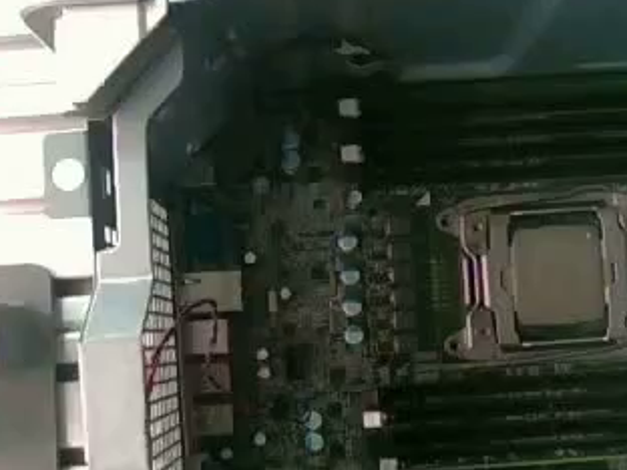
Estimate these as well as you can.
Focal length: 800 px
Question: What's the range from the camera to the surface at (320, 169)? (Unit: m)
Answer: About 0.361 metres from the camera.

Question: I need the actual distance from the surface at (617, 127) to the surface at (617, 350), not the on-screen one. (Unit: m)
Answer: The distance is about 0.101 metres.

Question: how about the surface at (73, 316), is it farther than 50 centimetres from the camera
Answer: No.

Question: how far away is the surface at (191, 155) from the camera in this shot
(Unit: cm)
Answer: I'd say 31.7 centimetres.

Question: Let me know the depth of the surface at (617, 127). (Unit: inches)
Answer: Estimated at 14.1 inches.

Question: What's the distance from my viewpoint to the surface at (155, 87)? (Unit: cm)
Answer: Looks like 23.1 centimetres.

